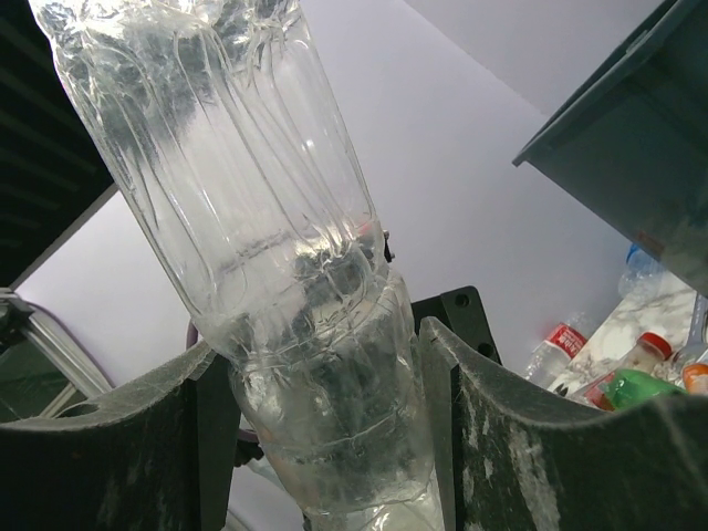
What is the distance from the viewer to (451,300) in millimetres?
248

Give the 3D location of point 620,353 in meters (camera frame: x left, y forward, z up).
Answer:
(-0.429, 0.702, -0.138)

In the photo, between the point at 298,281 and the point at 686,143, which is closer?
the point at 298,281

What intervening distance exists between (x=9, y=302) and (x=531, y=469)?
102.3cm

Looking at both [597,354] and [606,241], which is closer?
[597,354]

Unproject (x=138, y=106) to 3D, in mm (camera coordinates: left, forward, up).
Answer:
(48, 94, 36)

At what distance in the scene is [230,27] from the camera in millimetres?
98

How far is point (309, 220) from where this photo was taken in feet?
0.363

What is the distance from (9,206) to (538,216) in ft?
9.975

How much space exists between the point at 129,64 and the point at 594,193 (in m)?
0.582

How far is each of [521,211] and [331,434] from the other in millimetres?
862

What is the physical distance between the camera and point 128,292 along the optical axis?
2.747 ft

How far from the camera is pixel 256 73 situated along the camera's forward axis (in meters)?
0.101

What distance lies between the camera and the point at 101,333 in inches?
32.86

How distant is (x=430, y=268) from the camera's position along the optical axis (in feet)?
2.901

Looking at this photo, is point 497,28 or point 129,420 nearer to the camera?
point 129,420

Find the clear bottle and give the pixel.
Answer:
(277, 253)

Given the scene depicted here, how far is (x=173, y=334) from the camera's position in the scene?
0.831 m
